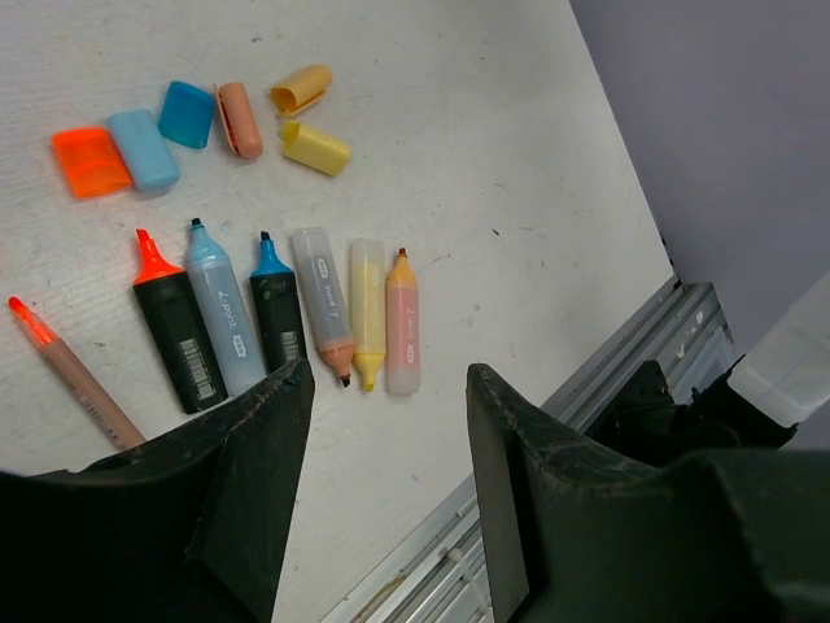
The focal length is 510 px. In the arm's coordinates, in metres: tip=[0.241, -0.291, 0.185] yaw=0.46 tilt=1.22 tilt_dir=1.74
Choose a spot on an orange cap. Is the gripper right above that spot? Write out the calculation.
Orange cap: at (94, 168)
Where the gripper would land: (207, 402)
Offset right in the image ≈ -0.072 m
Offset up in the image ≈ 0.112 m
Image right, in the arm's axes = (cos(yaw), sin(yaw)) = (cos(0.46), sin(0.46)) = (0.896, 0.444)
Image up, in the arm's axes = (-sin(yaw), cos(yaw)) = (-0.444, 0.896)
Move = offset right × image right + offset up × image up = -0.072 × (0.896, 0.444) + 0.112 × (-0.444, 0.896) = (-0.114, 0.068) m
Goal = tip + move = (0.241, -0.291) + (-0.114, 0.068) = (0.127, -0.223) m
Distance to move = √((-0.114)² + 0.068²) = 0.133 m
Lined up (within 0.02 m)? 0.133 ≥ 0.02, so no
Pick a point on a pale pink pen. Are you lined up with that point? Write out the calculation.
Pale pink pen: at (402, 282)
Where the gripper would land: (207, 402)
Offset right in the image ≈ 0.120 m
Offset up in the image ≈ 0.088 m
Image right, in the arm's axes = (cos(yaw), sin(yaw)) = (cos(0.46), sin(0.46)) = (0.896, 0.444)
Image up, in the arm's axes = (-sin(yaw), cos(yaw)) = (-0.444, 0.896)
Move = offset right × image right + offset up × image up = 0.120 × (0.896, 0.444) + 0.088 × (-0.444, 0.896) = (0.068, 0.132) m
Goal = tip + move = (0.241, -0.291) + (0.068, 0.132) = (0.309, -0.159) m
Distance to move = √(0.068² + 0.132²) = 0.148 m
Lined up (within 0.02 m)? 0.148 ≥ 0.02, so no
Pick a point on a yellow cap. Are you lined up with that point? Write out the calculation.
Yellow cap: at (313, 148)
Where the gripper would land: (207, 402)
Offset right in the image ≈ 0.045 m
Offset up in the image ≈ 0.162 m
Image right, in the arm's axes = (cos(yaw), sin(yaw)) = (cos(0.46), sin(0.46)) = (0.896, 0.444)
Image up, in the arm's axes = (-sin(yaw), cos(yaw)) = (-0.444, 0.896)
Move = offset right × image right + offset up × image up = 0.045 × (0.896, 0.444) + 0.162 × (-0.444, 0.896) = (-0.032, 0.165) m
Goal = tip + move = (0.241, -0.291) + (-0.032, 0.165) = (0.209, -0.126) m
Distance to move = √((-0.032)² + 0.165²) = 0.168 m
Lined up (within 0.02 m)? 0.168 ≥ 0.02, so no
